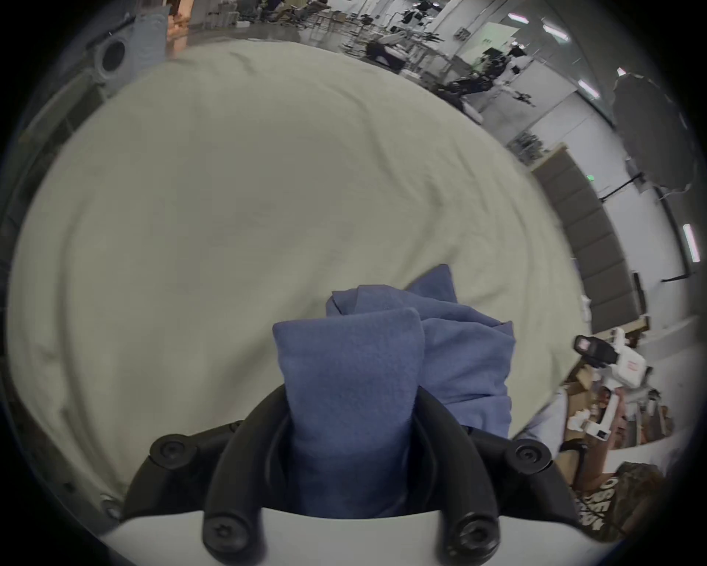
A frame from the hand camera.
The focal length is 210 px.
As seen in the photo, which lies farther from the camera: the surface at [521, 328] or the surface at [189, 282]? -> the surface at [521, 328]
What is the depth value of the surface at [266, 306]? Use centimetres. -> 14.3 cm
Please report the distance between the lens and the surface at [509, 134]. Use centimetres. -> 183.7 cm
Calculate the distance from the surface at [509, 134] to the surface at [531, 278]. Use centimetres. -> 309.7 cm
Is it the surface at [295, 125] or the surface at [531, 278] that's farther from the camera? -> the surface at [531, 278]
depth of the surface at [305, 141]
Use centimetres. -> 21.2 cm
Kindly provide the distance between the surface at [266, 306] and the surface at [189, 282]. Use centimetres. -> 6.4 cm
